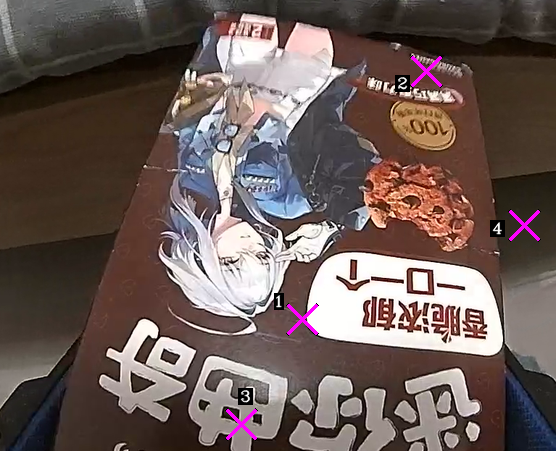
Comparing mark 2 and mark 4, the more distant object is mark 4.
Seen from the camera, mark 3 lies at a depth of 0.075 meters.
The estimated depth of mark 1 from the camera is 0.086 meters.
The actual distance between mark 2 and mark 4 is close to 0.615 meters.
